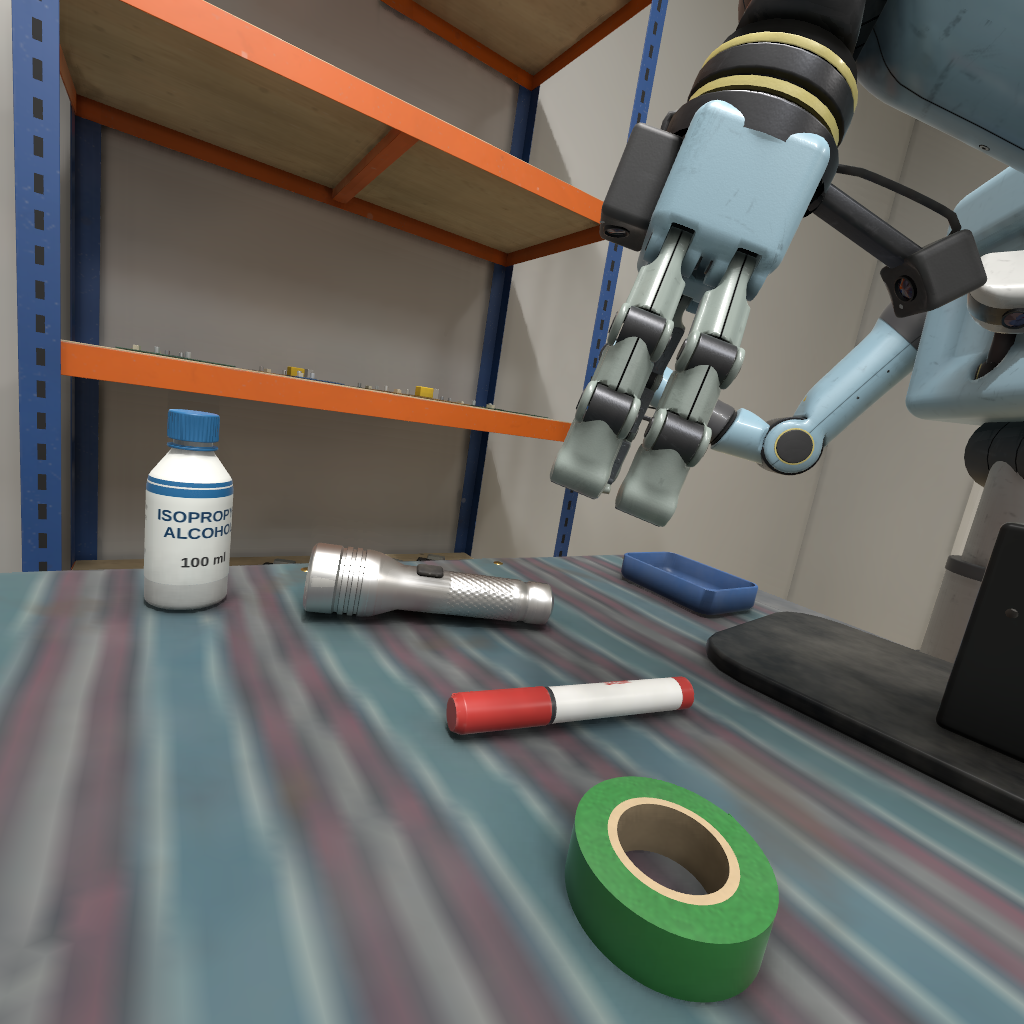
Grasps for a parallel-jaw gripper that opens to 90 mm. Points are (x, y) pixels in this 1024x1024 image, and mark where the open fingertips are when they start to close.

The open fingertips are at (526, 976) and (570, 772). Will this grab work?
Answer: No

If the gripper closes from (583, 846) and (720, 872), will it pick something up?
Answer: No

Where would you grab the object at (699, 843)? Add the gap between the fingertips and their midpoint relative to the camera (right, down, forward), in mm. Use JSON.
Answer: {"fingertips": [[542, 824], [808, 961]], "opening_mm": 84, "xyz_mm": [48, 120, 166]}

